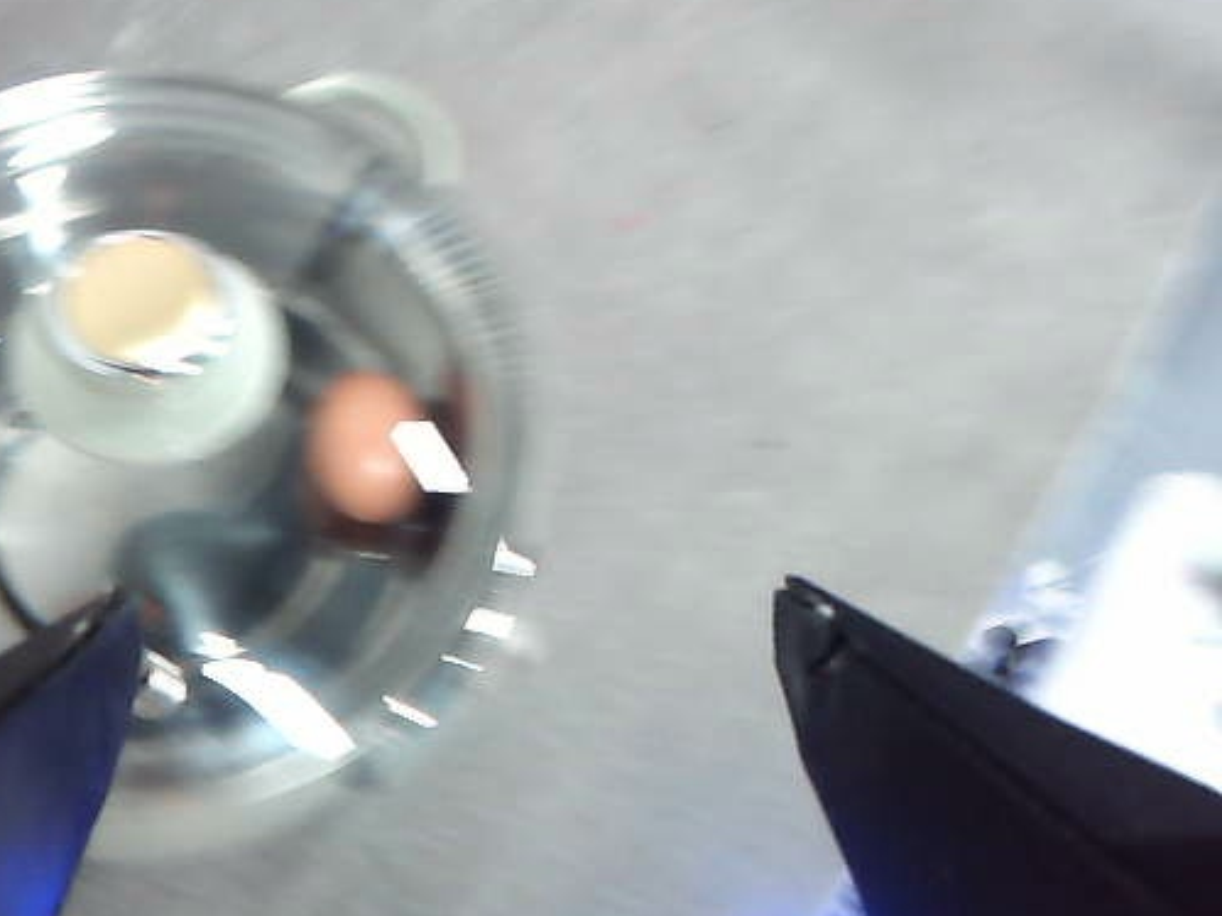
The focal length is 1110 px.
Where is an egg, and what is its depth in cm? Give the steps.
Location: (358, 473)
Endpoints: (360, 520), (369, 373)
Apparent size = √((369 - 360)² + (520 - 373)²) = 147 px
Actual size ≈ 5.6 cm
Distance from the camera = focal length × actual size / apparent size = 1110 × 5.6 / 147 = 42.3 cm
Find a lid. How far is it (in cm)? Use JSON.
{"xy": [157, 339], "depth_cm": 28.8}
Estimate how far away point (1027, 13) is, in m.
0.677
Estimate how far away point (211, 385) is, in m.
0.302
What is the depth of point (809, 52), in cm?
63.6
